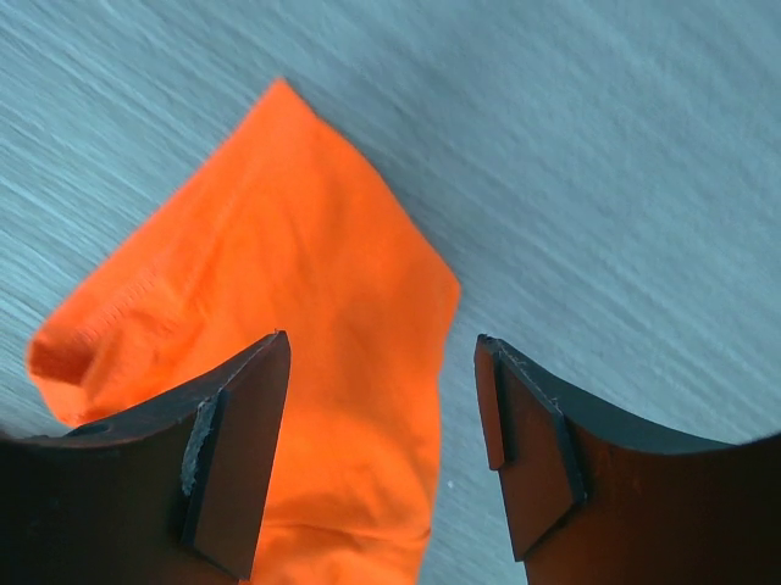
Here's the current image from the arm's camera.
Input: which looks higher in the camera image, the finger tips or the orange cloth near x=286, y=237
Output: the orange cloth near x=286, y=237
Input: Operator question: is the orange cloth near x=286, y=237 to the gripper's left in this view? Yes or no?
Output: yes
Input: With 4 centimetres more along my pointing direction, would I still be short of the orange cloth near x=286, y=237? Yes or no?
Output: yes
